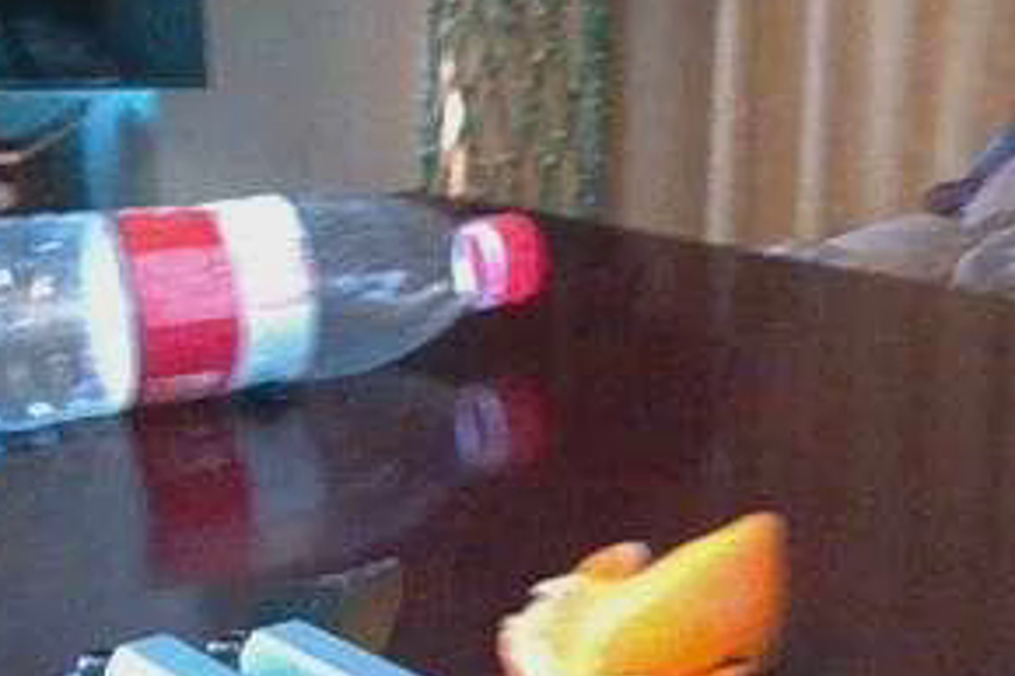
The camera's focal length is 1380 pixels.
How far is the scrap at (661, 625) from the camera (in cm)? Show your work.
Actual size ≈ 5.6 cm
Opposite edges: (503, 661), (786, 597)
Size in pixels = √((786 - 503)² + (661 - 597)²) = 290 px
Depth = focal length · actual size / size in pixels = 1380 · 5.6 / 290 = 26.6 cm
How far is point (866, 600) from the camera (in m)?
0.313
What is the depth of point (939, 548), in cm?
33.9
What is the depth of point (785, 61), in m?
2.603
